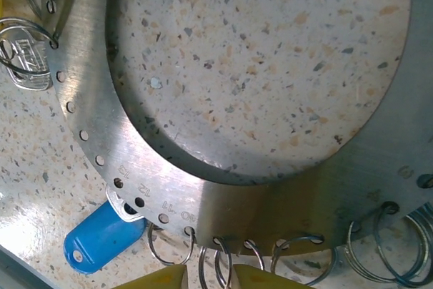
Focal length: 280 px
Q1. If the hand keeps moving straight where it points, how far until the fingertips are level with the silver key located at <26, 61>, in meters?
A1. about 0.057 meters

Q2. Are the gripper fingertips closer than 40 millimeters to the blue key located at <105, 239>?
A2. no

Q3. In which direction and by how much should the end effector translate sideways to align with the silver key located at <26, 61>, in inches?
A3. left: 3.0 inches

